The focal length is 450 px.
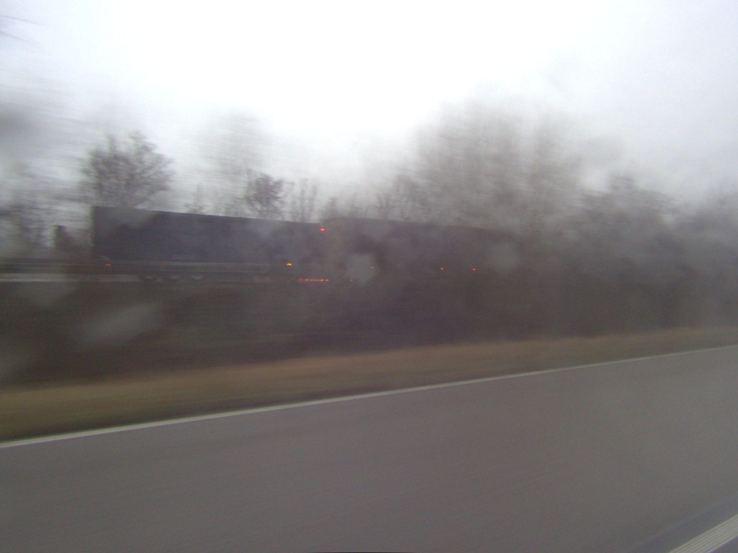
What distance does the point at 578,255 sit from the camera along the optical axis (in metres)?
15.5

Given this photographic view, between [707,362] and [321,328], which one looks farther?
[321,328]

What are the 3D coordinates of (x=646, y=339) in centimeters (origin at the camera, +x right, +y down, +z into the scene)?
(699, 153, 1148)

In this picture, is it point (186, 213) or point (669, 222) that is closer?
point (186, 213)

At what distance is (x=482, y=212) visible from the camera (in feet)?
47.8

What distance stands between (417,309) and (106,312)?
746cm

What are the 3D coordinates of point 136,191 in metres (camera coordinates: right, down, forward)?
(-6.68, -2.36, 13.03)

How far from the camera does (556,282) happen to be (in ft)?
49.5

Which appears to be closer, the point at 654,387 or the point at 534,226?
the point at 654,387

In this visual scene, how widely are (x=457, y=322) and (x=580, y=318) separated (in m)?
5.26

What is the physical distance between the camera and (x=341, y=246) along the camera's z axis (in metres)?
12.8

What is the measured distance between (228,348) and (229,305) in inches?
106

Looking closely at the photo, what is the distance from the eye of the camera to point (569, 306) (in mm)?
15113

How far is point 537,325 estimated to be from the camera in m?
14.5

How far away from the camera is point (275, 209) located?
40.8 feet

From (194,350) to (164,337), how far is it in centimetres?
69

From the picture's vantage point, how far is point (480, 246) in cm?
1456

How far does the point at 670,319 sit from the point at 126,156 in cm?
2007

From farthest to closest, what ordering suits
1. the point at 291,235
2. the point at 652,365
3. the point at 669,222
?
1. the point at 669,222
2. the point at 291,235
3. the point at 652,365

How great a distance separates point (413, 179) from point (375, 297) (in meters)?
5.56

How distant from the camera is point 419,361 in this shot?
838cm

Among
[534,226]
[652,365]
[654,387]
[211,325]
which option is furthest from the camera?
[534,226]

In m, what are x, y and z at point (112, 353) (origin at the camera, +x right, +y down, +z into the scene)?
(-4.80, 1.39, 8.44)
